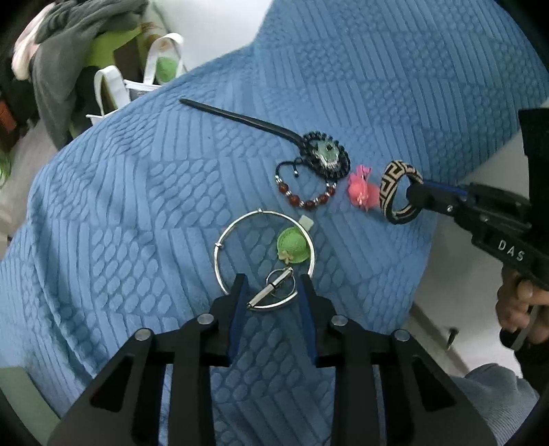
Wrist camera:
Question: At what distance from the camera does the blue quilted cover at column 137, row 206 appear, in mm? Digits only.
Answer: 127

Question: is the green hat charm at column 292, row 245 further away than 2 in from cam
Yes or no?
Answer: Yes

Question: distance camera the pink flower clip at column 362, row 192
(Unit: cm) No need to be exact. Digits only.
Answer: 16

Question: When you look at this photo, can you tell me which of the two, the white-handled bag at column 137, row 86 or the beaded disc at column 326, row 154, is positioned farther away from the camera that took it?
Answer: white-handled bag

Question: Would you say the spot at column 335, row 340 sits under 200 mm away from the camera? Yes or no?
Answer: Yes

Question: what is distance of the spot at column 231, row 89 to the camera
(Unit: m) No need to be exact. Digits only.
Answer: 0.20

